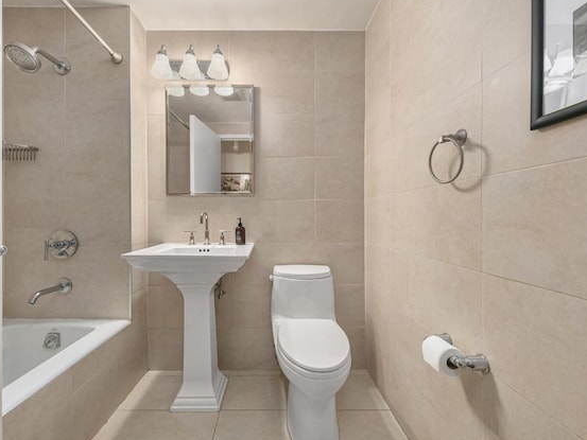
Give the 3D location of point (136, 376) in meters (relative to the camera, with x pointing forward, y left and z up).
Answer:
(1.85, 0.99, -0.99)

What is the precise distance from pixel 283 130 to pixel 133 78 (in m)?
1.00

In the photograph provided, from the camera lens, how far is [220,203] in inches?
80.3

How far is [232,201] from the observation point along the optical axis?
6.70 ft

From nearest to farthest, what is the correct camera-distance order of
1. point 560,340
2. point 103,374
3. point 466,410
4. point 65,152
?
point 560,340, point 466,410, point 103,374, point 65,152

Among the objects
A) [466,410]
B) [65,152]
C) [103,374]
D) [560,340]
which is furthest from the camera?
[65,152]

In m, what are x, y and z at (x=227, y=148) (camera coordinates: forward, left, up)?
(2.03, 0.45, 0.49)

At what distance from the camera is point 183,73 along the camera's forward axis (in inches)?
75.6

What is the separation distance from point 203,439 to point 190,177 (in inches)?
58.7

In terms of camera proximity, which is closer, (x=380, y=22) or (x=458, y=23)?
(x=458, y=23)

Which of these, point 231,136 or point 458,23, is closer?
point 458,23

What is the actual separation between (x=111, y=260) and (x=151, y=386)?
0.83 meters

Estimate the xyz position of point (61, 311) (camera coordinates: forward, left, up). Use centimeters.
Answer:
(175, 141, -55)

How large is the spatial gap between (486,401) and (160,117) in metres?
2.23

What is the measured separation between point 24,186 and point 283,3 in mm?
1899

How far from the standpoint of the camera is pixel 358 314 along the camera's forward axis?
6.87ft

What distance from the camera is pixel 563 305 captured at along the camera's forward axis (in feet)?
2.26

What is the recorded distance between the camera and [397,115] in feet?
5.10

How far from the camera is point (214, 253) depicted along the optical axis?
1.68m

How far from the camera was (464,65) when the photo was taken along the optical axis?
40.7 inches

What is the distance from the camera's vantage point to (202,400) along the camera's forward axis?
1638 millimetres

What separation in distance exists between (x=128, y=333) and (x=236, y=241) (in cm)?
85
